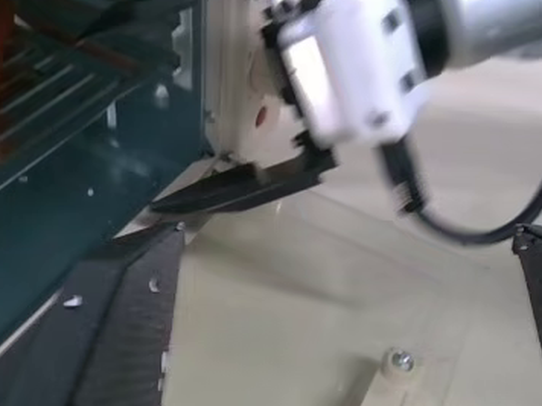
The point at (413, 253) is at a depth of 32.5cm.
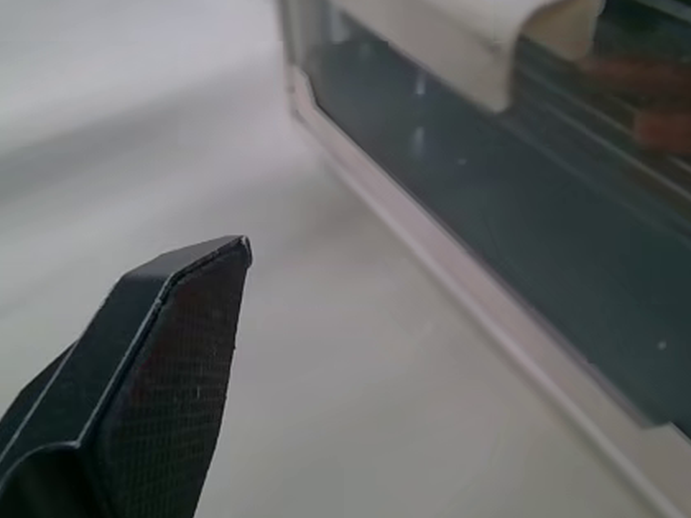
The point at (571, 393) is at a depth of 23.4cm.
